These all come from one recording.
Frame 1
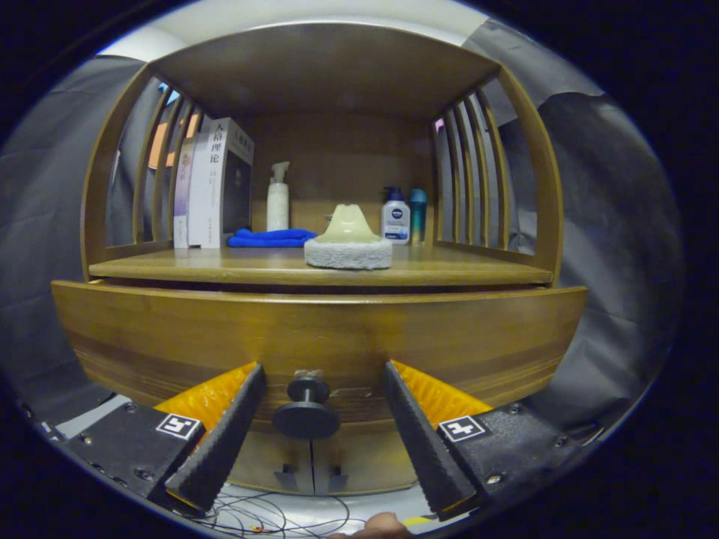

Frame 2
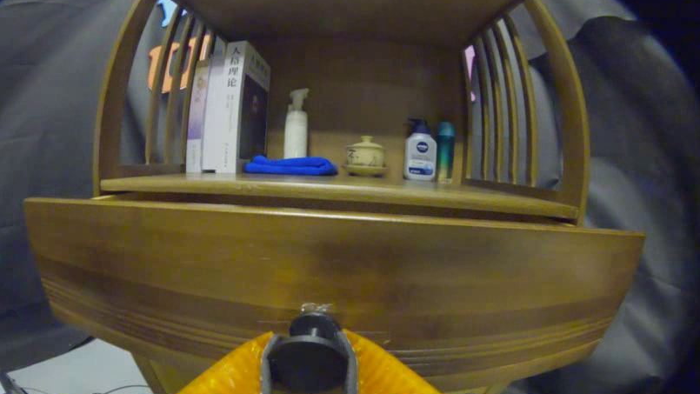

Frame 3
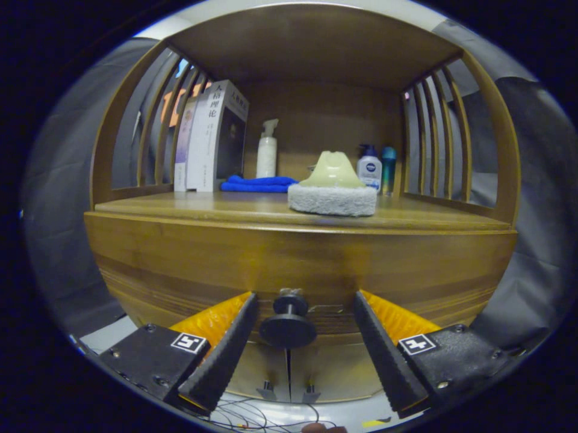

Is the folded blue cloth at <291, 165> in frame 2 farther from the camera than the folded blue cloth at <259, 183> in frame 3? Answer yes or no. yes
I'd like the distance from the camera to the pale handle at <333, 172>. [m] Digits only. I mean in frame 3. 0.143
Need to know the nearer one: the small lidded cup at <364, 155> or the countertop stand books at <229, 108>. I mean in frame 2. countertop stand books
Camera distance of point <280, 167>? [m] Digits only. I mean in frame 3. 0.470
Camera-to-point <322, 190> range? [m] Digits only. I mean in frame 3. 0.136
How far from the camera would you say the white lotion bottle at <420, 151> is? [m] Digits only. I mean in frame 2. 0.540
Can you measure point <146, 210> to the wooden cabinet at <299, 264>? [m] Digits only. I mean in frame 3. 0.146
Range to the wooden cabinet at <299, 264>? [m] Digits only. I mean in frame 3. 0.131
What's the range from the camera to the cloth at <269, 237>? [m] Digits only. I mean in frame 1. 0.364
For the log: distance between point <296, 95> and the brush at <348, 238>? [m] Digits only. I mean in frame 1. 0.443
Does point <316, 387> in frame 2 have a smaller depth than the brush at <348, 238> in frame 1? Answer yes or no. yes
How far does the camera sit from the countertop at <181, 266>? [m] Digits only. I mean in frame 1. 0.168
